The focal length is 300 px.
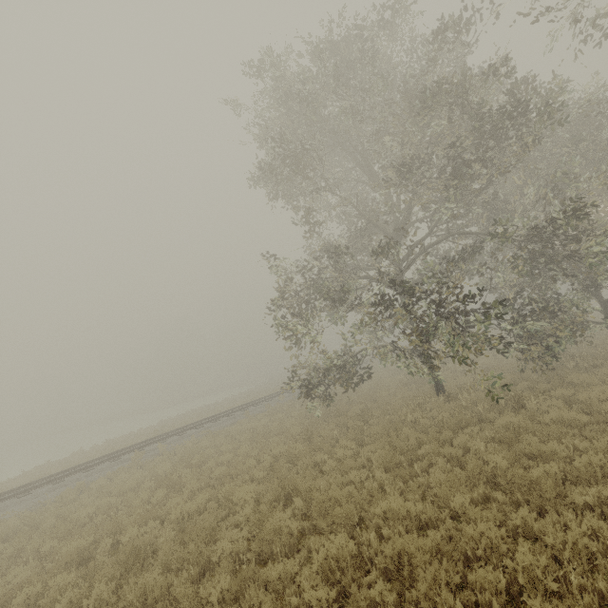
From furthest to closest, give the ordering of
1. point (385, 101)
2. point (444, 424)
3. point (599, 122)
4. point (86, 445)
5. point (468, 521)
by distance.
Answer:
point (86, 445) > point (599, 122) > point (385, 101) > point (444, 424) > point (468, 521)

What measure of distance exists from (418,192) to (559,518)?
1016 centimetres

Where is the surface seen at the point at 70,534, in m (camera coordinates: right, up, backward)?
(-6.88, -6.80, -8.97)

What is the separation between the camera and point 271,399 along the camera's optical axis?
971 inches

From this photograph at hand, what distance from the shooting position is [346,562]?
500 centimetres

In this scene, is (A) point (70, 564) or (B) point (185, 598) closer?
(B) point (185, 598)

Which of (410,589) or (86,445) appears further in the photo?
(86,445)

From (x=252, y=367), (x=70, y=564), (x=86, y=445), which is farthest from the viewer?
(x=252, y=367)

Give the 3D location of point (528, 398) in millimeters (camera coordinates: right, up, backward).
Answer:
(7356, -3095, -9953)

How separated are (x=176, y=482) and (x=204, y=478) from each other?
1.27m

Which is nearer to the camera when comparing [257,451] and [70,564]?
[70,564]

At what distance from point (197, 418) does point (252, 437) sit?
13.0 m

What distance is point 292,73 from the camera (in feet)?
42.4

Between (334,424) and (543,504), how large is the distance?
8.65 m

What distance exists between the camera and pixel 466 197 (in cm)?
1119

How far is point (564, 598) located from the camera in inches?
141

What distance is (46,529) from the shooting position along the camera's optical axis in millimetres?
9906

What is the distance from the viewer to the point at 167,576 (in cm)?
588

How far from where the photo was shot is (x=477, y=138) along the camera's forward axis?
8914mm

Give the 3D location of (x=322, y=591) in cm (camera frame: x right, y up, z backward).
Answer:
(27, -417, -441)

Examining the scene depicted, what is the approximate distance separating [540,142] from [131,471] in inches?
792

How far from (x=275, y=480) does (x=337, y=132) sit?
1345cm

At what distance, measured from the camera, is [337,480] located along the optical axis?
797 cm
